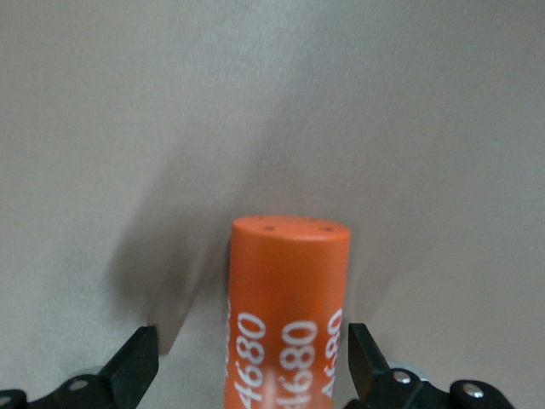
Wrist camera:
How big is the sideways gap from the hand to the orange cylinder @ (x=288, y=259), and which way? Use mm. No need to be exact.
Right by 15 mm
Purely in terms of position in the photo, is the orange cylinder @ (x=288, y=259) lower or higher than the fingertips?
Higher
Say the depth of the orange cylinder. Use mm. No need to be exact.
About 109 mm
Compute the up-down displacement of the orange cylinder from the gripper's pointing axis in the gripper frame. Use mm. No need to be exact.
Up by 50 mm
